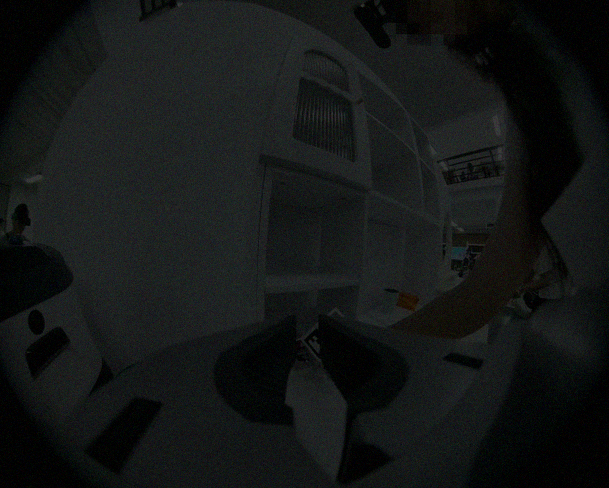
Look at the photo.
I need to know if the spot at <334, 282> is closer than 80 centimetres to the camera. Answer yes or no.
Yes.

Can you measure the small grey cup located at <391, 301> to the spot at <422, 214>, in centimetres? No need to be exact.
Looks like 45 centimetres.

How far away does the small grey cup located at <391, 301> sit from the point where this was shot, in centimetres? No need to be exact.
I'd estimate 63 centimetres.

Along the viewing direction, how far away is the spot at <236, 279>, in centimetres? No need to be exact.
Depth: 25 centimetres.

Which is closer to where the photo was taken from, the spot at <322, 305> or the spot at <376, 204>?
The closer one is the spot at <376, 204>.

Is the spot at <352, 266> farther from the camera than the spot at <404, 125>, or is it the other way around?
The spot at <404, 125>, by depth.

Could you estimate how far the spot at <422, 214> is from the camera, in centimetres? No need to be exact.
55 centimetres or so.

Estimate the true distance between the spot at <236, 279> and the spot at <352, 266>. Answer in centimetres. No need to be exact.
31 centimetres

